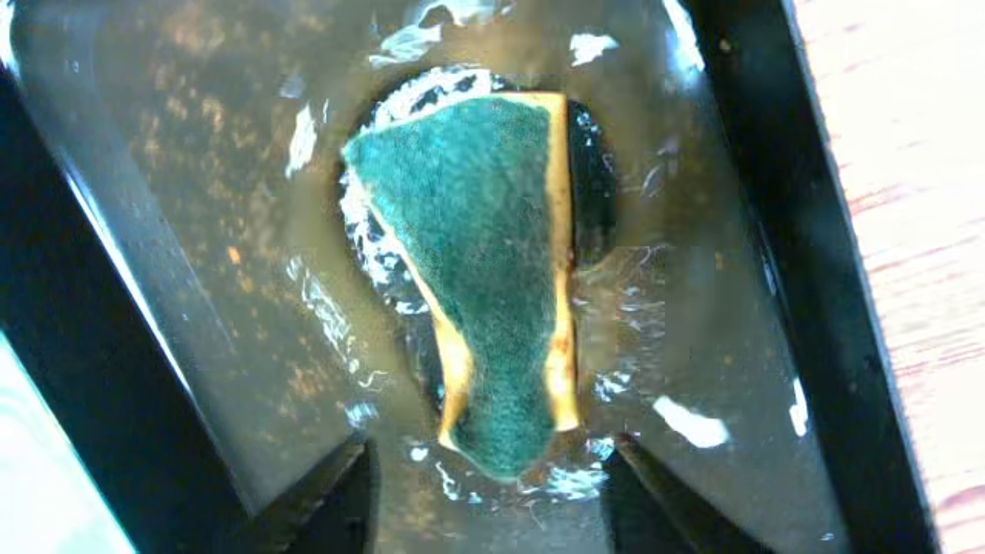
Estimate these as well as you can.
[request] Which gripper-frame move puts the fingers right at the black tray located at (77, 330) in inches? Leave out the unit. Use signs: + is right and up and forward.
[reply] (-4.5, 0.0, 1.8)
[request] If I want the fingers aimed exactly at the sponge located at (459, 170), how do I shift them without going forward in inches? Leave out the unit. Positive means right and up.
[reply] (-0.2, 1.8)
[request] Please estimate how far the sponge lies ahead of the gripper tips along its pointing axis. [inches] Leave out the unit.
[reply] 1.4
